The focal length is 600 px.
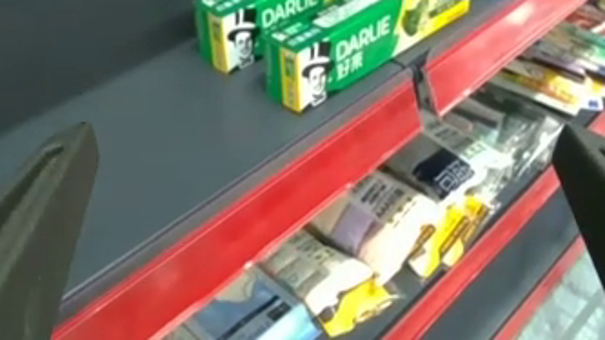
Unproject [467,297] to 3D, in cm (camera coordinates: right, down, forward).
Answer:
(34.3, 26.4, 125.9)

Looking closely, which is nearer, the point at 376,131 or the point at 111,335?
the point at 111,335

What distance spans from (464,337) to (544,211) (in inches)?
15.82

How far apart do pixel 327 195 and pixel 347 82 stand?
8.0 cm

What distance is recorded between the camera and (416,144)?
2.819 feet

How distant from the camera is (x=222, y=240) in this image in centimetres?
33.7

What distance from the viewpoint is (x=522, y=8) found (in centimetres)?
51.2

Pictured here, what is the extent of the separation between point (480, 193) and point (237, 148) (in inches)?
22.27

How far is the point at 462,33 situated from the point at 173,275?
0.285m

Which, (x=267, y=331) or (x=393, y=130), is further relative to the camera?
(x=267, y=331)

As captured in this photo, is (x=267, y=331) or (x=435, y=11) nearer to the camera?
(x=435, y=11)

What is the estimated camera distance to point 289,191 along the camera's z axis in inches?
14.42

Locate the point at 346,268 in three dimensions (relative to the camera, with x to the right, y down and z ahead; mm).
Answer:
(57, 127, 778)

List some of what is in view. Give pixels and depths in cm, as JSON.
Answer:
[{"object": "green-yellow toothpaste boxes", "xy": [329, 13], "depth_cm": 39.6}]

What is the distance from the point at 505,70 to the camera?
1.113m

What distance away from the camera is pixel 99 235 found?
0.318 metres

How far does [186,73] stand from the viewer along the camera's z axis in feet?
1.411

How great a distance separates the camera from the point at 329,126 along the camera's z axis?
0.382 m
